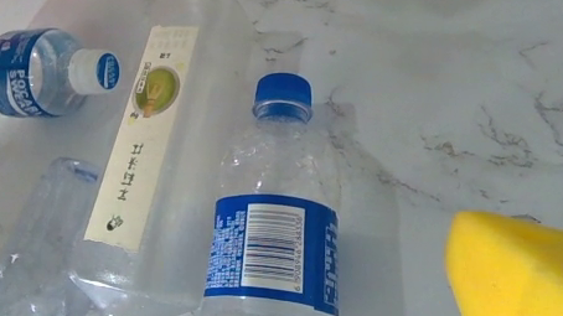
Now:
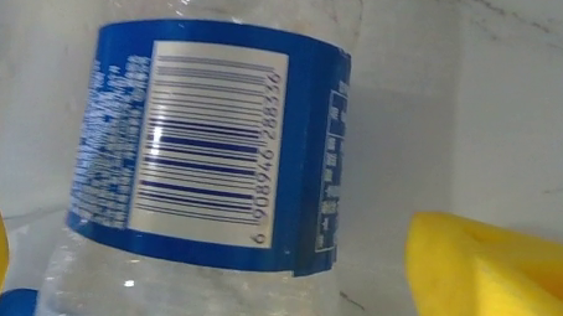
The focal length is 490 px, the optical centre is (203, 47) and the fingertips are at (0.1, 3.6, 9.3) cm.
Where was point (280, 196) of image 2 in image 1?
[305, 270]
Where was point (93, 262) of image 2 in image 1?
[223, 305]
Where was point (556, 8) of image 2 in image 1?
[440, 188]
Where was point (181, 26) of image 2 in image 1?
[258, 197]
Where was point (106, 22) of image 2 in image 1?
[221, 197]
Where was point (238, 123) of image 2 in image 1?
[285, 237]
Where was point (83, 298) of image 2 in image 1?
out of view
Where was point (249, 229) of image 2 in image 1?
[293, 284]
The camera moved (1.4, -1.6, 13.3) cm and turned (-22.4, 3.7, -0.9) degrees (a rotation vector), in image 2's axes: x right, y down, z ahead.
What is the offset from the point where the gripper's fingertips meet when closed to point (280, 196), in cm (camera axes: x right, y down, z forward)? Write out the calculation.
In image 1: (305, 270)
Lens distortion: small
Corrected for the turn = (305, 270) rotated by (22.4, -3.7, 0.9) degrees = (263, 65)
Parallax in y = 65 - 196 = -131 px
Pixels from centre = 65 - 47 = 18 px
Depth = (focal length * move down - pixels from centre * move ahead) / parallax = (490 * (-1.6) - 18 * 13.3) / (-131) = (-784 - 239.4) / (-131) = -1023.4 / (-131) = 7.8 cm
Right of the camera = (x - centre x) * depth / focal length = (280 - 203) * 7.8 / 490 = 1.2 cm
Down from the camera = (y - centre y) * depth / focal length = (196 - 47) * 7.8 / 490 = 2.4 cm
Offset = (right, down, depth) - fingertips = (1.2, 2.4, 7.8) - (0.1, 3.6, 9.3) = (1.1, -1.2, -1.5) cm
If I closed now, would that point be between the fingertips? maybe
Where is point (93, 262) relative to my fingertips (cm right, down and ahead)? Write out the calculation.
In image 1: (223, 305)
Lens distortion: small
Corrected for the turn = (223, 305) rotated by (22.4, -3.7, 0.9) degrees = (188, 93)
Parallax in y = 93 - 262 = -169 px
Pixels from centre = 93 - 47 = 46 px
Depth = (focal length * move down - pixels from centre * move ahead) / parallax = (490 * (-1.6) - 46 * 13.3) / (-169) = (-784 - 611.8) / (-169) = -1395.8 / (-169) = 8.3 cm
Right of the camera = (x - centre x) * depth / focal length = (93 - 203) * 8.3 / 490 = -1.9 cm
Down from the camera = (y - centre y) * depth / focal length = (262 - 47) * 8.3 / 490 = 3.6 cm
Offset = (right, down, depth) - fingertips = (-1.9, 3.6, 8.3) - (0.1, 3.6, 9.3) = (-2.0, 0.0, -1.0) cm
If I closed now, would that point be between the fingertips? yes
